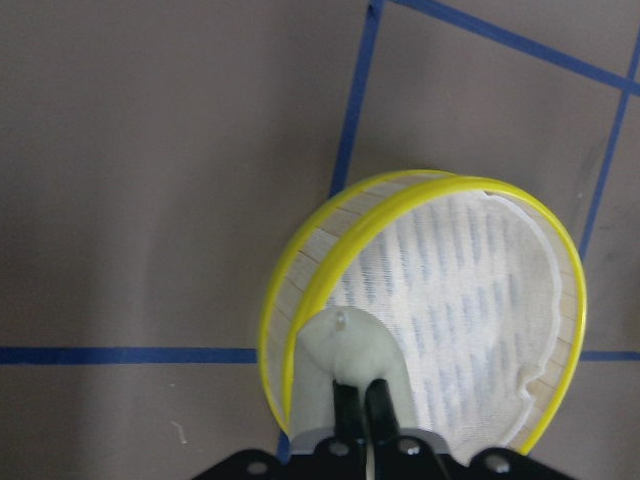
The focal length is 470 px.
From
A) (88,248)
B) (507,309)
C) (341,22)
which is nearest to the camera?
(88,248)

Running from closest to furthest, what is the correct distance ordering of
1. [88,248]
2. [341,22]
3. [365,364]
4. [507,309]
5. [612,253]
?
[365,364] < [88,248] < [341,22] < [507,309] < [612,253]

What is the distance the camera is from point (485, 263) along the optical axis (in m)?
0.33

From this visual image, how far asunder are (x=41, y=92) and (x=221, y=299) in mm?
144

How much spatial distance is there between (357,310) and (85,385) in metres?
0.19

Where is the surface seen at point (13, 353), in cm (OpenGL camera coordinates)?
(-16.1, -6.0, -24.9)

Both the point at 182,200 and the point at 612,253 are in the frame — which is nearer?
the point at 182,200

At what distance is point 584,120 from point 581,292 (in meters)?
0.15

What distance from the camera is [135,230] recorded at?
0.852 feet

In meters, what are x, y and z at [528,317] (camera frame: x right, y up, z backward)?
(0.157, -0.058, -0.354)

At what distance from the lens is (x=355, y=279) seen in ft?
0.94

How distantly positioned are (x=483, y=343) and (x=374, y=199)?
0.510 ft

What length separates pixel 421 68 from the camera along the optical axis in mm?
309

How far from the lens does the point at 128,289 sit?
0.869 feet

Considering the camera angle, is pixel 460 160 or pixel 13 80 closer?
pixel 13 80

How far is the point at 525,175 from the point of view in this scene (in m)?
0.36

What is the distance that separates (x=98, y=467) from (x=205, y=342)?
9.4 centimetres

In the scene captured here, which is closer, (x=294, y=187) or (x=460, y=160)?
(x=294, y=187)

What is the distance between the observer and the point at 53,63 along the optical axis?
0.23m

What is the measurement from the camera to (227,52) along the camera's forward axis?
26.0 cm

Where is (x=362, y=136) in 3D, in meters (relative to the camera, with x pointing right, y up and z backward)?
(0.027, 0.066, -0.301)

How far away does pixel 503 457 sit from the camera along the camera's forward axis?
0.346 feet

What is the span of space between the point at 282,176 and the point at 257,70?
6.2cm
